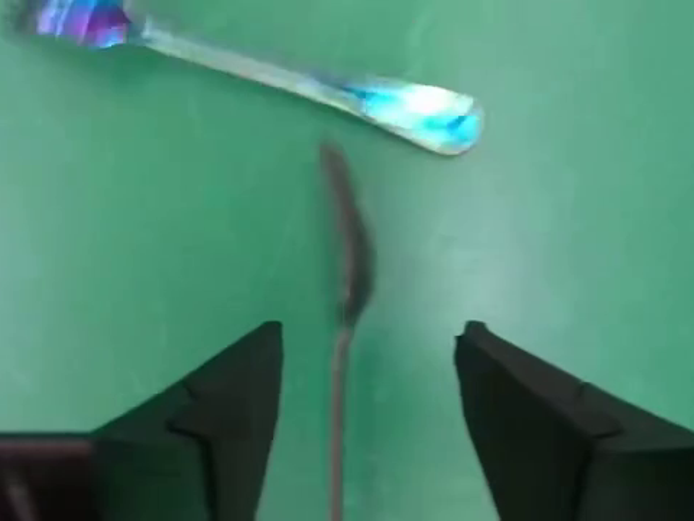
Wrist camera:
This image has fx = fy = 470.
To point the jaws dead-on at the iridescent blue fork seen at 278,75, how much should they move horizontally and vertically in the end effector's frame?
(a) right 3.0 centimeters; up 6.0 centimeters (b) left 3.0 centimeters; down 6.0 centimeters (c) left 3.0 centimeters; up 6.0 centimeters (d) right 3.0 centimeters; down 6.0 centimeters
(c) left 3.0 centimeters; up 6.0 centimeters
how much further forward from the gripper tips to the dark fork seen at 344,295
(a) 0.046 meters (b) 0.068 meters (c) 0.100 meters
(b) 0.068 meters
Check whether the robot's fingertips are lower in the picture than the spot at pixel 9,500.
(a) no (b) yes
(a) no
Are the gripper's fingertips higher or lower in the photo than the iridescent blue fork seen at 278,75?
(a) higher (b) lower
(b) lower
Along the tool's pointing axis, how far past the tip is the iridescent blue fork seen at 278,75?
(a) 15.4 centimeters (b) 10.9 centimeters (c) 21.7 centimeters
(b) 10.9 centimeters
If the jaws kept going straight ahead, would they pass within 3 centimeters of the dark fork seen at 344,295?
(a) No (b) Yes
(b) Yes
